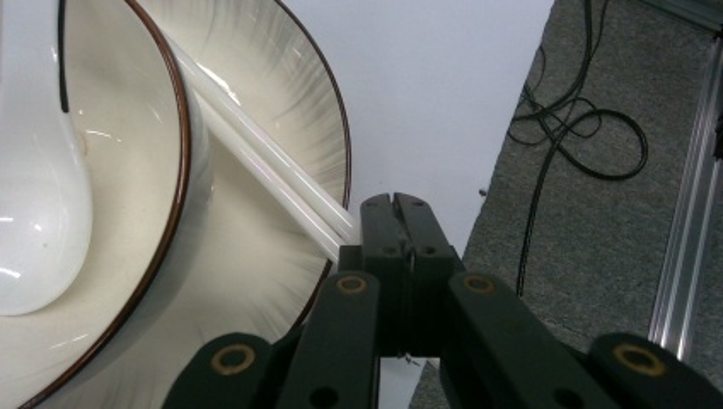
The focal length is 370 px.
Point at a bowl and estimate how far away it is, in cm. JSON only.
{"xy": [133, 111], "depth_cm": 12.6}
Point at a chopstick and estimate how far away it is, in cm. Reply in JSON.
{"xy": [319, 215], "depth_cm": 11.3}
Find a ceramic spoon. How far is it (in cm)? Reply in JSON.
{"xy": [46, 208], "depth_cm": 11.4}
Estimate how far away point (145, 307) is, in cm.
7.9
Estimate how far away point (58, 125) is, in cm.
10.0
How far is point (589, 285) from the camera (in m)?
0.844
